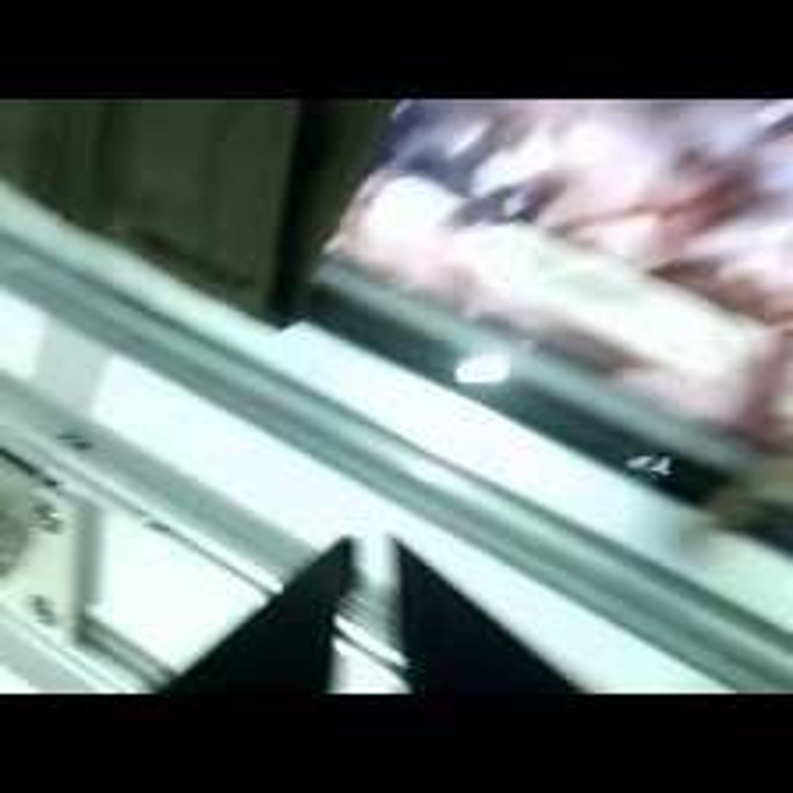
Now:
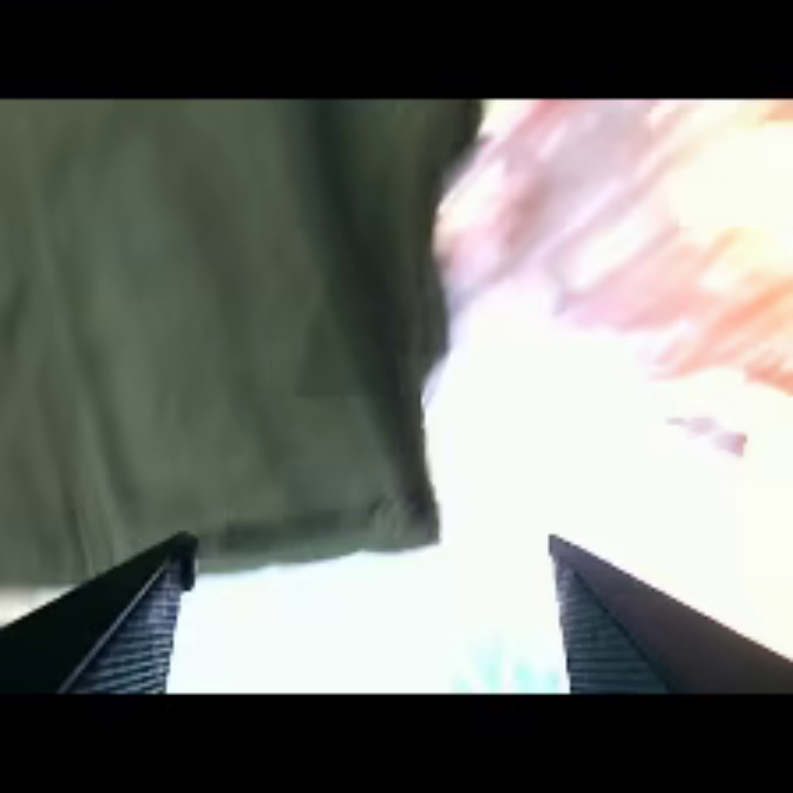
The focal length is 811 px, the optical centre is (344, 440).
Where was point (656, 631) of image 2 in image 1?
on the gripper
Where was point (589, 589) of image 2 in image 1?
on the gripper
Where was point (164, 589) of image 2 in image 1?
on the gripper
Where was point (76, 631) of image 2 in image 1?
on the gripper
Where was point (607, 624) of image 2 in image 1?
on the gripper
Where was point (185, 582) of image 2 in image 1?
on the gripper
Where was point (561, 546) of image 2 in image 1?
on the gripper
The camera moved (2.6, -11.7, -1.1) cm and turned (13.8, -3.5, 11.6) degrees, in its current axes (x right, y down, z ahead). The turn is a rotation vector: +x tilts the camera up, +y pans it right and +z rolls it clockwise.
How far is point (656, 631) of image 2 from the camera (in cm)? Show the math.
Same point in image 1: it moves with the camera, so can't triangulate
Estimated depth ≈ 14.2 cm
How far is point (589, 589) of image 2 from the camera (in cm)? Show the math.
Same point in image 1: it moves with the camera, so can't triangulate
Estimated depth ≈ 16.4 cm
